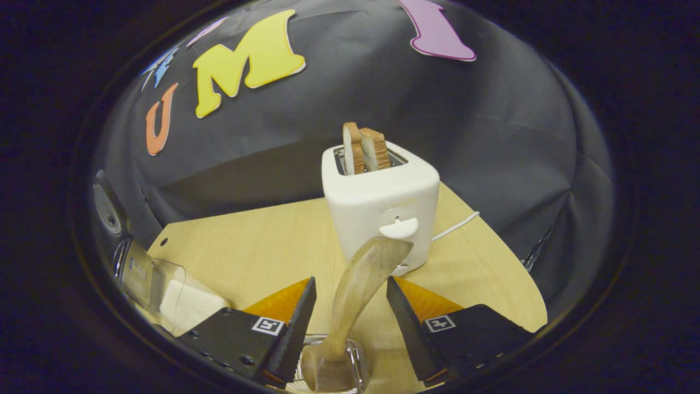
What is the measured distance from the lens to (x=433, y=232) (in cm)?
29.7

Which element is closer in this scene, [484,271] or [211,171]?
[484,271]

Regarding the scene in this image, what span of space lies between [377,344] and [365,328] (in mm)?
31

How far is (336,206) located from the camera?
163 millimetres

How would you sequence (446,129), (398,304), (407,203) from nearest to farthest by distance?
(398,304), (407,203), (446,129)

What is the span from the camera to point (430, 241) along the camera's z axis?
0.690 feet

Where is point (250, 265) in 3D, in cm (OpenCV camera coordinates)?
(-18.7, 11.4, 30.3)

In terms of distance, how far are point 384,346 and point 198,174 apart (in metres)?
0.650

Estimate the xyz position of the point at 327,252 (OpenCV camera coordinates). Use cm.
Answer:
(-3.3, 7.7, 31.0)

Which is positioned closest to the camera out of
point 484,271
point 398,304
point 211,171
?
point 398,304

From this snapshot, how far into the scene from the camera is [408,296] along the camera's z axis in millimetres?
101

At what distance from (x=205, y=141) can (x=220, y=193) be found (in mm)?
199

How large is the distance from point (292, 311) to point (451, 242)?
0.279 m

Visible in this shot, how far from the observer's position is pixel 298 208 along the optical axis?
0.455m

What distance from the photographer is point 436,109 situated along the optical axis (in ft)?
0.913

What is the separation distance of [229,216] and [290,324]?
1.792ft

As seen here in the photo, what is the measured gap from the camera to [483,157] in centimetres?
32.7

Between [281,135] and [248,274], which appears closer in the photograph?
[248,274]

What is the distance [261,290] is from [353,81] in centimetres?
44.8

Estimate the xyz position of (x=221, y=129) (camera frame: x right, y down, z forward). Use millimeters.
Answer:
(-317, -242, 325)

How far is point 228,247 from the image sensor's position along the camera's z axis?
36.0cm

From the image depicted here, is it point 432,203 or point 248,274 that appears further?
point 248,274

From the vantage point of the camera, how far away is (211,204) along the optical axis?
50.1 centimetres
